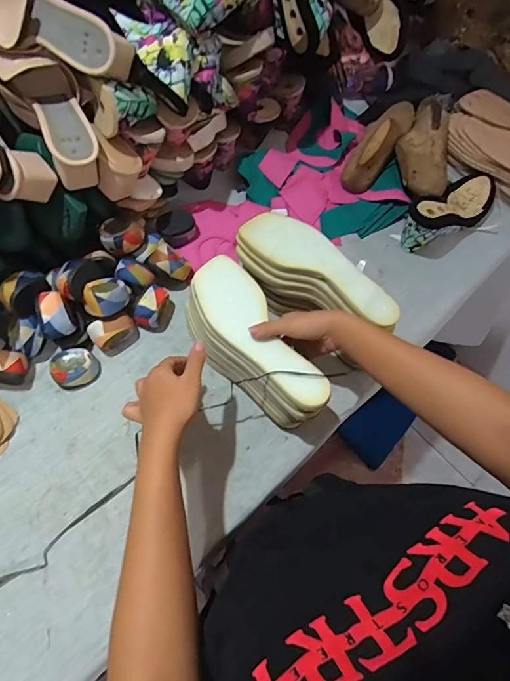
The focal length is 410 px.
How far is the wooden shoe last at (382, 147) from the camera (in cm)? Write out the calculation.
Endpoints: (406, 102), (347, 190)
Physical size ~ 19.8 cm
Size in the image = sqrt((406 - 347)**2 + (190 - 102)**2) = 106 px
Distance = focal length * physical size / size in the image = 410 * 19.8 / 106 = 76.6 cm
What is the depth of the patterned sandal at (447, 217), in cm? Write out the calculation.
Endpoints: (402, 231), (495, 190)
Physical size ~ 17.7 cm
Size in the image = sqrt((495 - 402)**2 + (231 - 190)**2) = 102 px
Distance = focal length * physical size / size in the image = 410 * 17.7 / 102 = 71.1 cm
